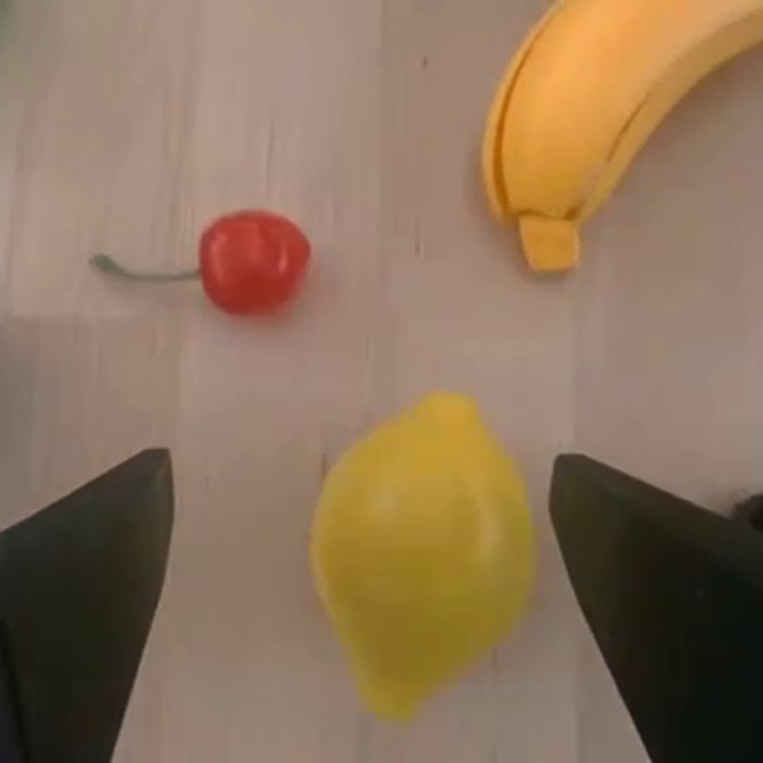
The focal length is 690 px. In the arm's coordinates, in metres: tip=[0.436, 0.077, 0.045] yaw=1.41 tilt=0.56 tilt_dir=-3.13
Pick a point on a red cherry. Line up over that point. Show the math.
Red cherry: at (253, 244)
Going straight down, the gripper lands at: (372, 498)
Gap right in the picture ≈ -0.025 m
Gap up in the picture ≈ 0.055 m
Picture right, in the arm's axes = (cos(yaw), sin(yaw)) = (cos(1.41), sin(1.41)) = (0.160, 0.987)
Picture up, in the arm's axes = (-sin(yaw), cos(yaw)) = (-0.987, 0.160)
Move = gap right · picture right + gap up · picture up = -0.025 · (0.160, 0.987) + 0.055 · (-0.987, 0.160) = (-0.058, -0.016) m
Target = tip + move = (0.436, 0.077) + (-0.058, -0.016) = (0.378, 0.061) m
Length of the move = √((-0.058)² + (-0.016)²) = 0.060 m
Lined up to begin with (within 0.02 m)? 0.060 ≥ 0.02, so no
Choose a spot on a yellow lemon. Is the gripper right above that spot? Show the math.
Yellow lemon: at (422, 528)
Going straight down, the gripper lands at: (372, 498)
Gap right in the picture ≈ 0.009 m
Gap up in the picture ≈ -0.006 m
Picture right, in the arm's axes = (cos(yaw), sin(yaw)) = (cos(1.41), sin(1.41)) = (0.160, 0.987)
Picture up, in the arm's axes = (-sin(yaw), cos(yaw)) = (-0.987, 0.160)
Move = gap right · picture right + gap up · picture up = 0.009 · (0.160, 0.987) + (-0.006) · (-0.987, 0.160) = (0.007, 0.008) m
Target = tip + move = (0.436, 0.077) + (0.007, 0.008) = (0.443, 0.085) m
Length of the move = √(0.007² + 0.008²) = 0.011 m
Lined up (within 0.02 m)? 0.011 < 0.02, so yes
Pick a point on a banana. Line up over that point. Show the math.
Banana: at (615, 56)
Going straight down, the gripper lands at: (372, 498)
Gap right in the picture ≈ 0.050 m
Gap up in the picture ≈ 0.089 m
Picture right, in the arm's axes = (cos(yaw), sin(yaw)) = (cos(1.41), sin(1.41)) = (0.160, 0.987)
Picture up, in the arm's axes = (-sin(yaw), cos(yaw)) = (-0.987, 0.160)
Move = gap right · picture right + gap up · picture up = 0.050 · (0.160, 0.987) + 0.089 · (-0.987, 0.160) = (-0.080, 0.064) m
Target = tip + move = (0.436, 0.077) + (-0.080, 0.064) = (0.356, 0.141) m
Length of the move = √((-0.080)² + 0.064²) = 0.102 m
Lined up to begin with (within 0.02 m)? 0.102 ≥ 0.02, so no
